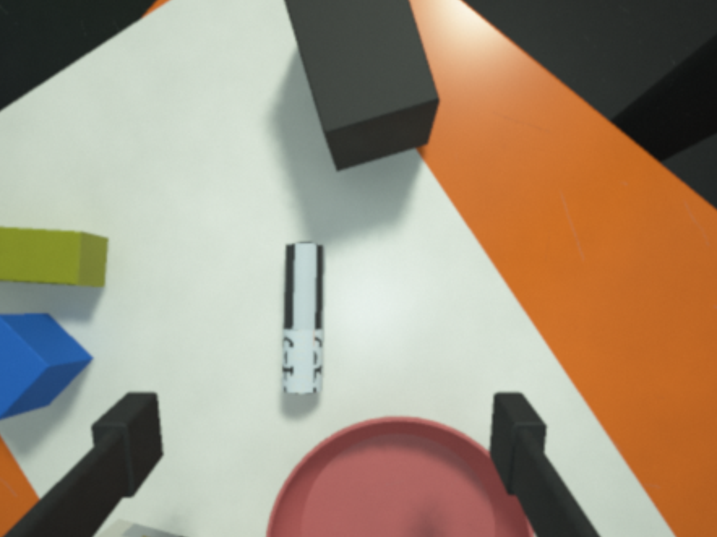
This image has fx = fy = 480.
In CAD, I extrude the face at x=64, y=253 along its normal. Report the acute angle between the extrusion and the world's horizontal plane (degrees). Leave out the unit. 90
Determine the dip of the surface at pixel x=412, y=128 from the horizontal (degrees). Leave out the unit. 90
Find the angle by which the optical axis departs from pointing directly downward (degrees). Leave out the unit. 5
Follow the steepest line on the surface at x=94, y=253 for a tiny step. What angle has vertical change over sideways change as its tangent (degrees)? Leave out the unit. 90
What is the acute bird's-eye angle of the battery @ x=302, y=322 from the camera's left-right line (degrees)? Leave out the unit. 89
